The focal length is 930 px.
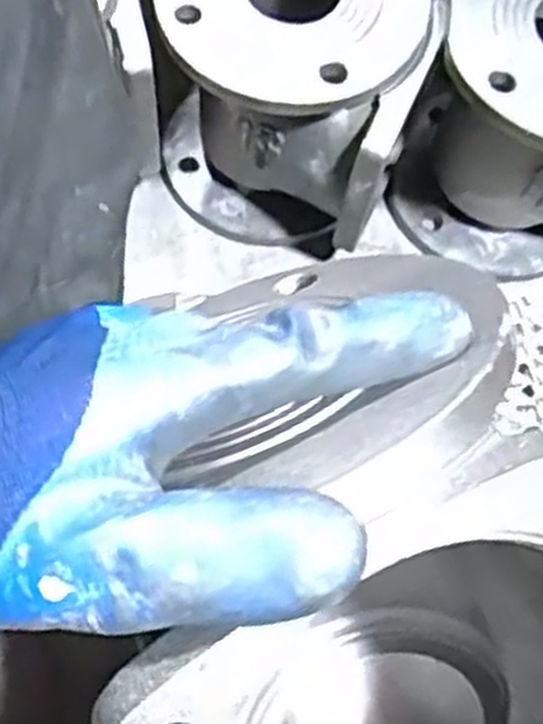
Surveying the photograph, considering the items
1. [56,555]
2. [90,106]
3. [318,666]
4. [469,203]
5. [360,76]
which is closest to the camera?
[56,555]

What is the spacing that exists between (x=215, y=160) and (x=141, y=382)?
0.521m

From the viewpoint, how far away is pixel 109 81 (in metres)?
0.327

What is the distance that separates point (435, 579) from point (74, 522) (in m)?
0.219

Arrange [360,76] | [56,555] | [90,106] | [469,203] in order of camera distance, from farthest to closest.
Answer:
[469,203] → [360,76] → [90,106] → [56,555]

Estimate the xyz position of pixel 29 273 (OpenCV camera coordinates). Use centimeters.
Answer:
(-8.8, -3.2, 33.2)

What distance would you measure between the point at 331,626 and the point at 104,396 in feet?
0.757

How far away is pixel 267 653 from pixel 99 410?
0.224 metres

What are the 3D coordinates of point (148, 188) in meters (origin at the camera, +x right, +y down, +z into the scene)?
(-0.101, -0.141, 0.746)

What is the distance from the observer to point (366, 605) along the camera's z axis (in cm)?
40.9

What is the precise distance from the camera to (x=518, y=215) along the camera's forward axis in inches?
27.70

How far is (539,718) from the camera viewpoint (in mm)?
324

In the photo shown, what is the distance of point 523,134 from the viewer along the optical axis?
589 millimetres

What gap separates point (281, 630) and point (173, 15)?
15.23 inches

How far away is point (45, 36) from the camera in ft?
1.001

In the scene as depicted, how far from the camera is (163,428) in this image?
0.228 m

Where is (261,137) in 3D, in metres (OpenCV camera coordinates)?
(-0.008, -0.158, 0.649)

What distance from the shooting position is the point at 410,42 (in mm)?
593

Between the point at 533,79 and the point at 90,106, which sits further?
the point at 533,79

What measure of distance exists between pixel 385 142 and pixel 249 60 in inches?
3.98

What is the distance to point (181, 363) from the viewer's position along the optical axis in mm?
236
